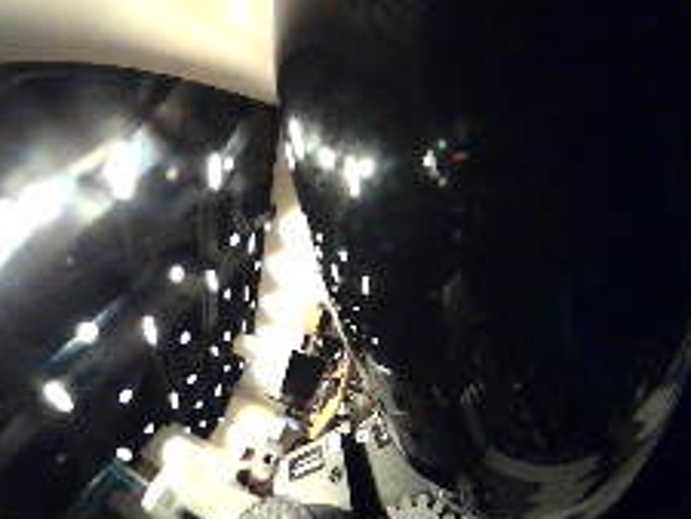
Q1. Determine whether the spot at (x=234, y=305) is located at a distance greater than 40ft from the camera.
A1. No.

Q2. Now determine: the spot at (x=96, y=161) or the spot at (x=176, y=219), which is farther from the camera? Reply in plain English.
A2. My answer is the spot at (x=176, y=219).

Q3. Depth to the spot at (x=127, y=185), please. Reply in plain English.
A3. About 6.2ft from the camera.

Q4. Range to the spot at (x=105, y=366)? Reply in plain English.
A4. That's 7.1ft.

